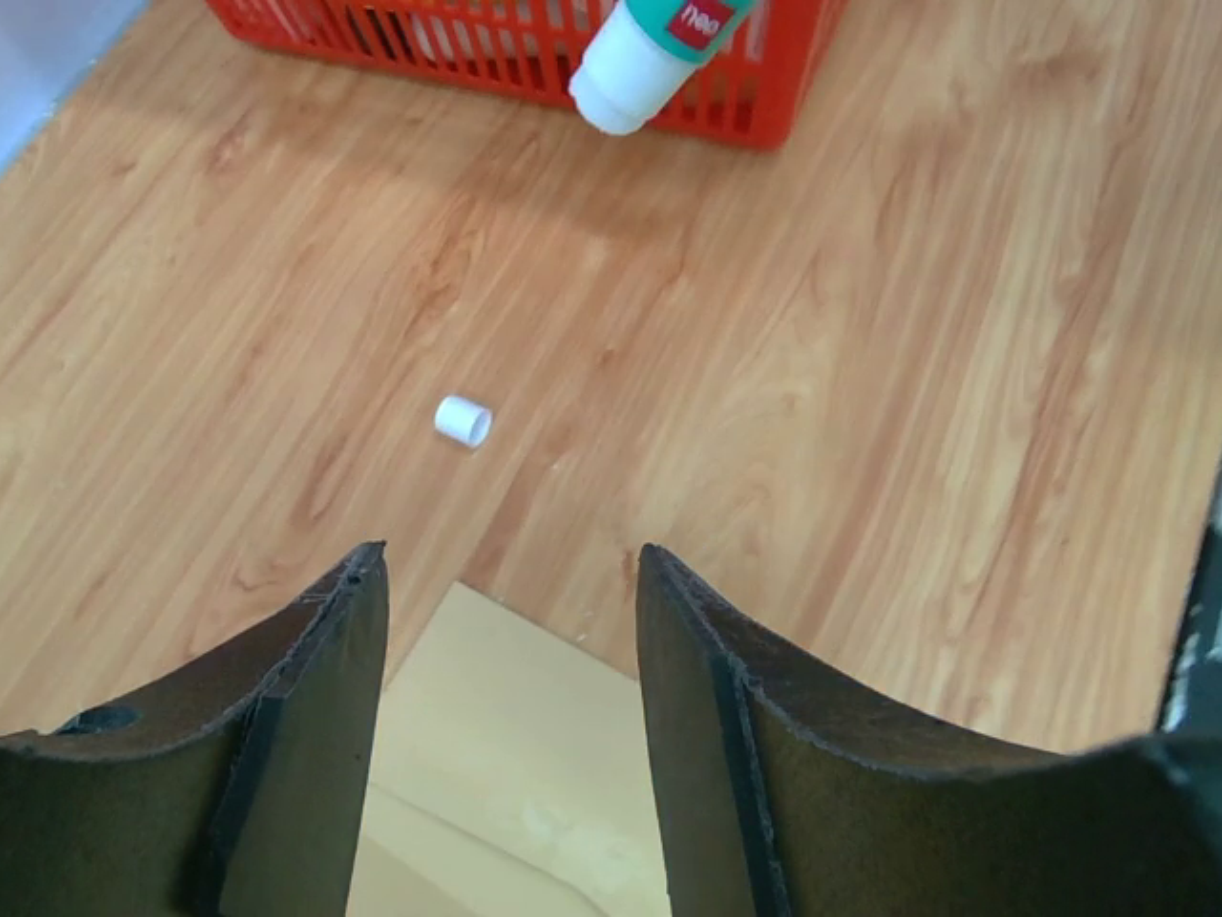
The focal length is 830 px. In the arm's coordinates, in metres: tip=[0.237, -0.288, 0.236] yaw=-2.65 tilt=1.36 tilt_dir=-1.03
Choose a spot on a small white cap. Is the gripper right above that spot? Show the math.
Small white cap: at (631, 75)
Spot straight below the gripper: (611, 743)
Offset right in the image ≈ 0.028 m
Offset up in the image ≈ 0.073 m
Image right, in the arm's axes = (cos(yaw), sin(yaw)) = (cos(-2.65), sin(-2.65)) = (-0.882, -0.472)
Image up, in the arm's axes = (-sin(yaw), cos(yaw)) = (0.472, -0.882)
Move = offset right * image right + offset up * image up = 0.028 * (-0.882, -0.472) + 0.073 * (0.472, -0.882) = (0.010, -0.078) m
Target = tip + move = (0.237, -0.288) + (0.010, -0.078) = (0.247, -0.366) m
Distance to move = sqrt(0.010^2 + (-0.078)^2) = 0.079 m
Lined up (within 0.02 m)? 0.079 >= 0.02, so no
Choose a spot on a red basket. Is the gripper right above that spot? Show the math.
Red basket: at (501, 46)
Spot straight below the gripper: (611, 743)
Offset right in the image ≈ -0.041 m
Offset up in the image ≈ 0.360 m
Image right, in the arm's axes = (cos(yaw), sin(yaw)) = (cos(-2.65), sin(-2.65)) = (-0.882, -0.472)
Image up, in the arm's axes = (-sin(yaw), cos(yaw)) = (0.472, -0.882)
Move = offset right * image right + offset up * image up = -0.041 * (-0.882, -0.472) + 0.360 * (0.472, -0.882) = (0.206, -0.298) m
Target = tip + move = (0.237, -0.288) + (0.206, -0.298) = (0.443, -0.586) m
Distance to move = sqrt(0.206^2 + (-0.298)^2) = 0.362 m
Lined up (within 0.02 m)? 0.362 >= 0.02, so no
